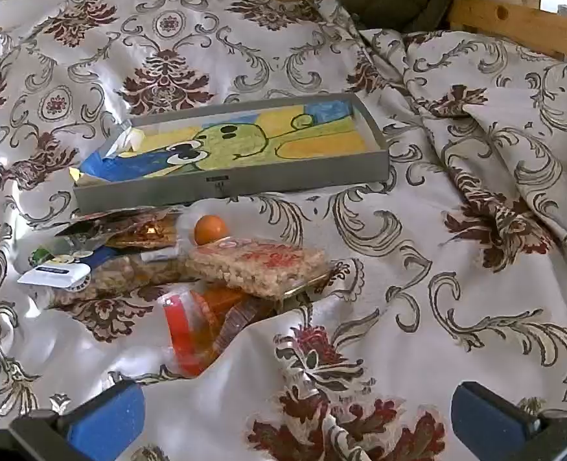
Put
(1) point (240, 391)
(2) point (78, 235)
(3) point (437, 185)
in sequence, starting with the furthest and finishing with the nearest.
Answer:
(3) point (437, 185)
(2) point (78, 235)
(1) point (240, 391)

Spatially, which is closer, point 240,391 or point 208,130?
point 240,391

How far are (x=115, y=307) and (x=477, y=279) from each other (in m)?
0.286

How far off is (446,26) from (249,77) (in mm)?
399

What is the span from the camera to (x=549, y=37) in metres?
0.568

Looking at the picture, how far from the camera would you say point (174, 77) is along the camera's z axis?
0.771 m

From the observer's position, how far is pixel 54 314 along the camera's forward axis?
0.342 metres

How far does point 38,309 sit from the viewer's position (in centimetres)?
34.8

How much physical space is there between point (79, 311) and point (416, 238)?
0.292 metres

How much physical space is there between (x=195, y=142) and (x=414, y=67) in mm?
374

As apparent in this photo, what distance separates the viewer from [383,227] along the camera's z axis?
414 millimetres

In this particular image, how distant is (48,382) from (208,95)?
0.585 m

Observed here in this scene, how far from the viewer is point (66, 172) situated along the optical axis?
0.559 metres

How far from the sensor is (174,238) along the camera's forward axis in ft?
1.352

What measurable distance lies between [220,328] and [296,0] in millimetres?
1090

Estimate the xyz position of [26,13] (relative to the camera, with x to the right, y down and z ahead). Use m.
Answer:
(-0.713, -0.616, 1.102)

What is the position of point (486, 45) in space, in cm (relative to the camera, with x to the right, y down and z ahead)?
(30.1, -28.3, 64.0)

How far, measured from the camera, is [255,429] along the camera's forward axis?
251 millimetres

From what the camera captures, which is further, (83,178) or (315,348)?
(83,178)

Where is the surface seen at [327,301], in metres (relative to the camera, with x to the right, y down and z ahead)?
(0.030, 0.049, 0.329)

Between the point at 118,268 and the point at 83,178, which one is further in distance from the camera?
the point at 83,178

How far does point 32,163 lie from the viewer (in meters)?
0.643

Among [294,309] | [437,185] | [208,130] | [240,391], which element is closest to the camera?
[240,391]
